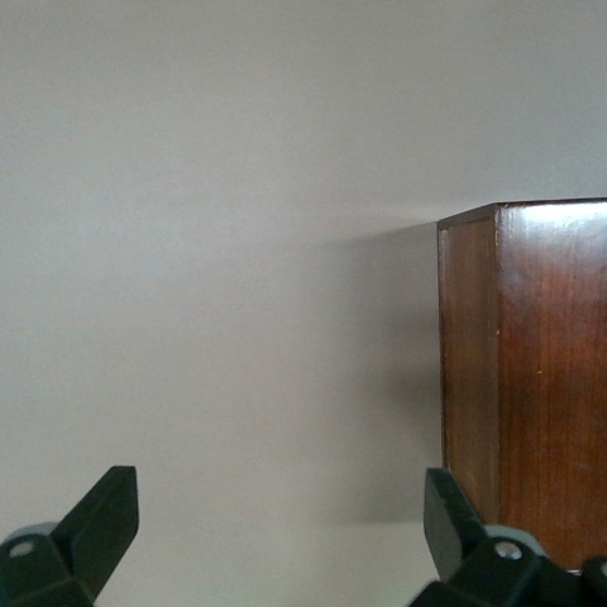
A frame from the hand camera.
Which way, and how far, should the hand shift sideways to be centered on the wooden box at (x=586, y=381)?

10.1 in to the right

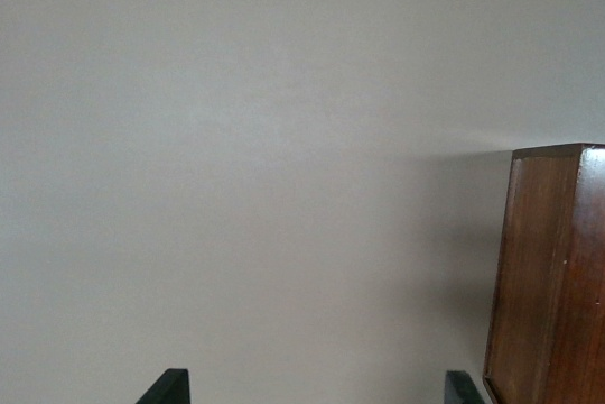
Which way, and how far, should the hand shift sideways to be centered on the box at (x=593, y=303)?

9.9 in to the right

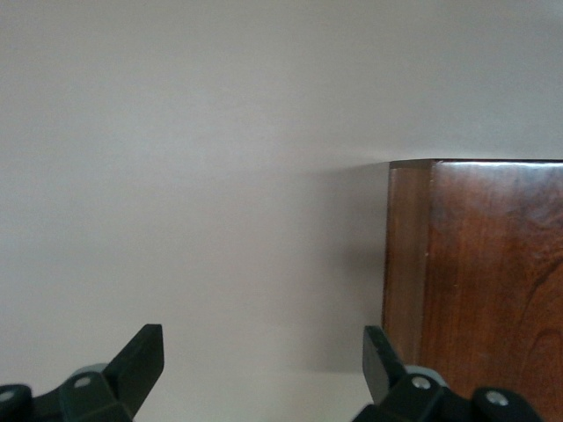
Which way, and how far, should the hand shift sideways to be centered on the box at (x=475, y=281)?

9.5 in to the right

